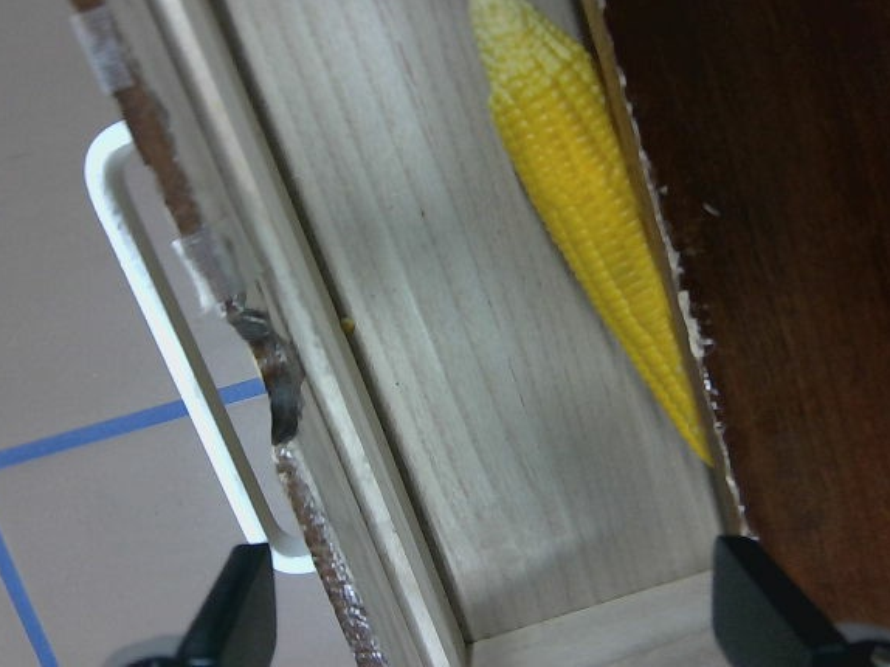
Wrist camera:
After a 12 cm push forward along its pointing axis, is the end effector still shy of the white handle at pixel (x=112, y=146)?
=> Nope.
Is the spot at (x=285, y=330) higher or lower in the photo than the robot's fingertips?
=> Higher.
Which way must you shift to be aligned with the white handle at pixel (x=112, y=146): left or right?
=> Left.
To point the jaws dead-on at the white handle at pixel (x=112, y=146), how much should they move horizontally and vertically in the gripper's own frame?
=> Left: 11.2 cm, then up: 9.7 cm.
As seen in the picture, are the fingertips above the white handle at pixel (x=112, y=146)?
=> Nope.
